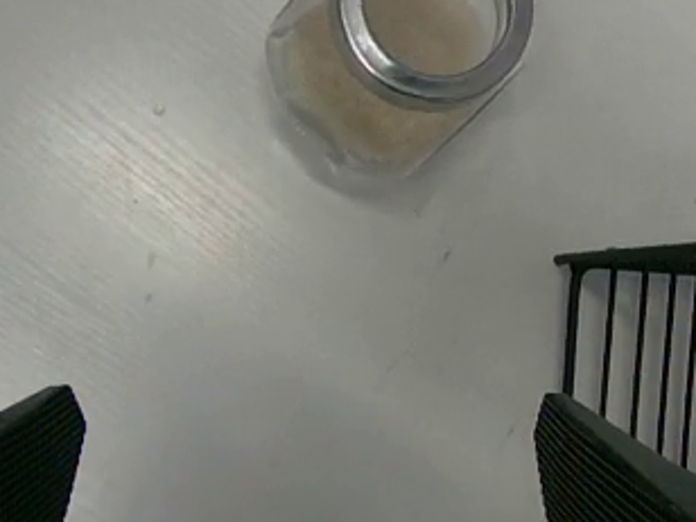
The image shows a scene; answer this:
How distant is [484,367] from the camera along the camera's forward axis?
401 millimetres

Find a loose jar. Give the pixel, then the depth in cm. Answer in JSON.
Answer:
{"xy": [403, 35], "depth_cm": 29.8}

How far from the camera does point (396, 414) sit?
0.394m

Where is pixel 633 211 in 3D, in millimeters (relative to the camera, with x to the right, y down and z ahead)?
(133, -23, 414)

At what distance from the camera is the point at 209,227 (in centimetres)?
38.3

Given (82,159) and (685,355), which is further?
(685,355)

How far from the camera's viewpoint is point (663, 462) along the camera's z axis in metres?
0.110

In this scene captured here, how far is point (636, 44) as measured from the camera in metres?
0.416

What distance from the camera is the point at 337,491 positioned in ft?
1.278

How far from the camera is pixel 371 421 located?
0.392 meters

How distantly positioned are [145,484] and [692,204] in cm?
28.1

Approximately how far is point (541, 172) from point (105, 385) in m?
0.216

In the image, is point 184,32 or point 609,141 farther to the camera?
point 609,141

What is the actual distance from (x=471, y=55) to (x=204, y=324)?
16.2cm

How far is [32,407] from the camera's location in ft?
0.434

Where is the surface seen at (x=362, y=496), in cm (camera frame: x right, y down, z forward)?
(0.7, 10.5, 39.1)

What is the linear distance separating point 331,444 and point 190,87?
167mm
